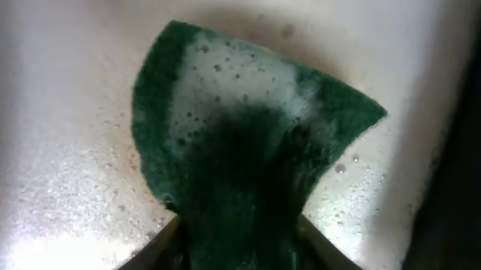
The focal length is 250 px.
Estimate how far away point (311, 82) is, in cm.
8.2
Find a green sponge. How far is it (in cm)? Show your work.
Location: (240, 127)
Edge pixels: (188, 229), (282, 57)
Apparent size = √((282 - 188)² + (229 - 57)²) = 196 px
Real size ≈ 6.6 cm
Depth = focal length × real size / apparent size = 250 × 6.6 / 196 = 8.4 cm
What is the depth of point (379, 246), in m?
0.113
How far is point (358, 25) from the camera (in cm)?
8.9
